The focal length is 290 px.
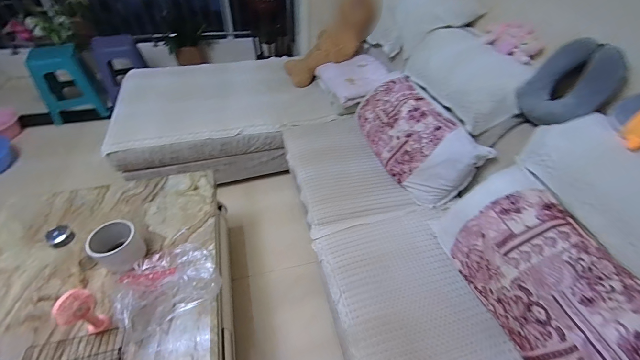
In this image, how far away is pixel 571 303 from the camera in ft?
2.451

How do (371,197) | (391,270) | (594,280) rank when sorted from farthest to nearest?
(371,197) > (391,270) > (594,280)

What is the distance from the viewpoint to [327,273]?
1072 millimetres

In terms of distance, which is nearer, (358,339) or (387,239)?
(358,339)

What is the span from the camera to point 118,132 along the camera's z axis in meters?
1.510

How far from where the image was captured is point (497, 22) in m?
1.486

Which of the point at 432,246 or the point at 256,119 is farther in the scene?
the point at 256,119

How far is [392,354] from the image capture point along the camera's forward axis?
2.887 feet

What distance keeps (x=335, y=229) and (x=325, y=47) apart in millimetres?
1293

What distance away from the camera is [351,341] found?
0.917m

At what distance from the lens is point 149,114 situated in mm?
1602

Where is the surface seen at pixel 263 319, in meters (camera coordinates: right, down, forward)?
(-0.247, 0.607, 1.284)

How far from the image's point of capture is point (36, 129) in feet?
6.230

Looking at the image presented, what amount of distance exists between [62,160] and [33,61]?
655mm

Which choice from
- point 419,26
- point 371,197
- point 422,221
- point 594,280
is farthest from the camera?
point 419,26

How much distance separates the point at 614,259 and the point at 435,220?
1.733 ft

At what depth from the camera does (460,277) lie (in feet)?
3.440

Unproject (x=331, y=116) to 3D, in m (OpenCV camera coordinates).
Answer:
(0.069, -0.389, 1.805)

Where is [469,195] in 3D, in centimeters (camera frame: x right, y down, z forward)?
(58.7, 5.9, 115.1)

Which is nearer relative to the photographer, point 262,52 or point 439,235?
point 439,235

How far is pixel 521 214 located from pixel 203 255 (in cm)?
102.7

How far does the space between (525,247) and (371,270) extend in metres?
0.486

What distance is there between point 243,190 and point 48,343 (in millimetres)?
1124
